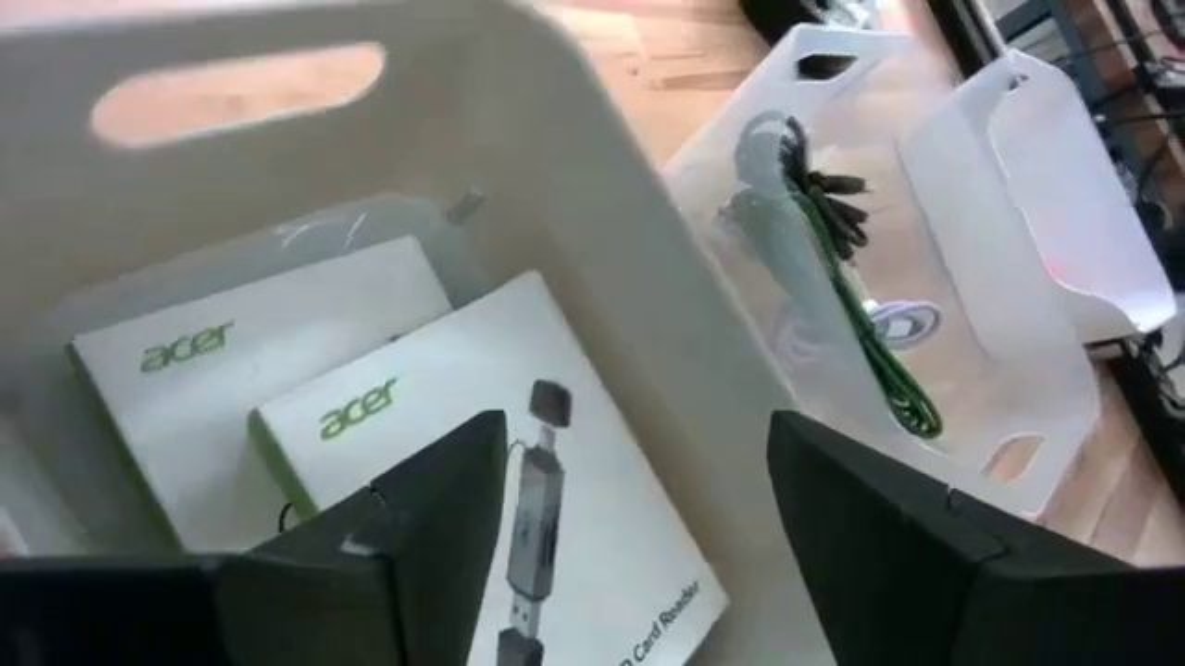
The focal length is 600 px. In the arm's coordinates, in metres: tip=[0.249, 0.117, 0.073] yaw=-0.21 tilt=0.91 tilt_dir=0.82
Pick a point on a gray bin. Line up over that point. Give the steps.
Gray bin: at (521, 111)
Spot straight below the gripper: (501, 488)
Error right in the image: about -0.015 m (measured in the arm's xy plane; from this camera angle, the point appears right of the landing spot)
Error up in the image: about 0.096 m
Image right, in the arm's axes = (cos(yaw), sin(yaw)) = (cos(-0.21), sin(-0.21)) = (0.978, -0.208)
Image up, in the arm's axes = (-sin(yaw), cos(yaw)) = (0.208, 0.978)
Move = error right * image right + error up * image up = -0.015 * (0.978, -0.208) + 0.096 * (0.208, 0.978) = (0.005, 0.097) m
New position = tip + move = (0.249, 0.117) + (0.005, 0.097) = (0.254, 0.214) m
Length of the move = sqrt(0.005^2 + 0.097^2) = 0.097 m
Lined up before moving (within 0.02 m)? 0.097 >= 0.02, so no
